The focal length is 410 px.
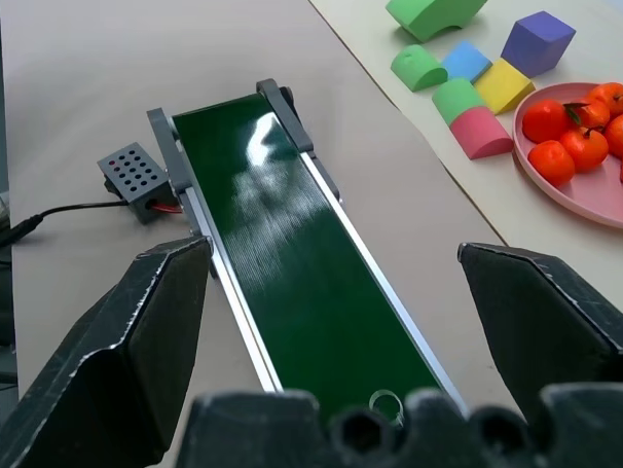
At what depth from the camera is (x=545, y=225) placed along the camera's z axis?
35.6 centimetres

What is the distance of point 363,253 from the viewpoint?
10.37 inches

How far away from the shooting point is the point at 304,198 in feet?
0.946

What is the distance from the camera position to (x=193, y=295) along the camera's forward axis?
0.087 metres

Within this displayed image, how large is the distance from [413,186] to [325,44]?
0.789 ft

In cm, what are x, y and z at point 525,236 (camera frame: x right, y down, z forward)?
(18.4, 0.2, 35.0)

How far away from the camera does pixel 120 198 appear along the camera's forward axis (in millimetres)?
346

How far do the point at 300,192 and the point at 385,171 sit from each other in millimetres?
127

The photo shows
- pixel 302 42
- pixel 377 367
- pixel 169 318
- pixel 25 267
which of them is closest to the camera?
pixel 169 318

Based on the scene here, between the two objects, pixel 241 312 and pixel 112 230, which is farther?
pixel 112 230

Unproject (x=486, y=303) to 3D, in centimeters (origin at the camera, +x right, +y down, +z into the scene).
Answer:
(3.9, 1.6, 9.2)

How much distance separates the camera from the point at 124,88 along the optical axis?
44.3 cm

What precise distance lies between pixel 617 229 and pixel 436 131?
18.5 centimetres

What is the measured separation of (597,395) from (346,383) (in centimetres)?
17.1

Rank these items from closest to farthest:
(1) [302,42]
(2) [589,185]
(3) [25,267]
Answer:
(3) [25,267] < (2) [589,185] < (1) [302,42]

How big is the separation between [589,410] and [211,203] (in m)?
0.256

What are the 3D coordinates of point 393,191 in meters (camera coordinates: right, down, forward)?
(0.075, -0.039, 0.375)

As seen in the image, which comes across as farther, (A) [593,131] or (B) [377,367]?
(A) [593,131]

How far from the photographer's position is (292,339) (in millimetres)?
224

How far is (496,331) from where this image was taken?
3.46 inches

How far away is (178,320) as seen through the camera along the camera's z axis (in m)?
0.076

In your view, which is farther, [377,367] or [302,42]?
[302,42]

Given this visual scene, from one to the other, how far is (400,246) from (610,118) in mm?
257
